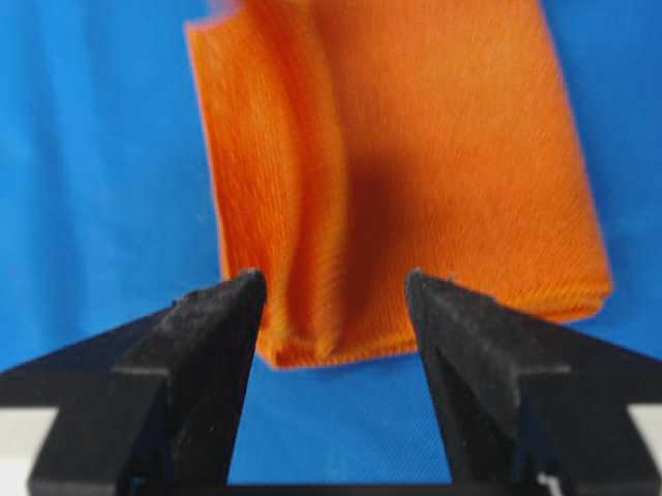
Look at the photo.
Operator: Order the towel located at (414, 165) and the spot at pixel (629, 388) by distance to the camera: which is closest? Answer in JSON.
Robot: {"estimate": "spot at pixel (629, 388)"}
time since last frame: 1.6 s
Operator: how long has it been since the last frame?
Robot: 1.6 s
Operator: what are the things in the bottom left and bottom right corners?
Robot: they're the black fingers of the gripper.
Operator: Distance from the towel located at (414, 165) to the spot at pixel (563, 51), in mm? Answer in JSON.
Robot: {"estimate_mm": 79}
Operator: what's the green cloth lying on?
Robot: the cloth is actually orange, and it's lying on a blue surface.
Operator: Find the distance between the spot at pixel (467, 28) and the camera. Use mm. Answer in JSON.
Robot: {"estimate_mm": 274}
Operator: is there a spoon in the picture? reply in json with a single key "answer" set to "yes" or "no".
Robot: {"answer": "no"}
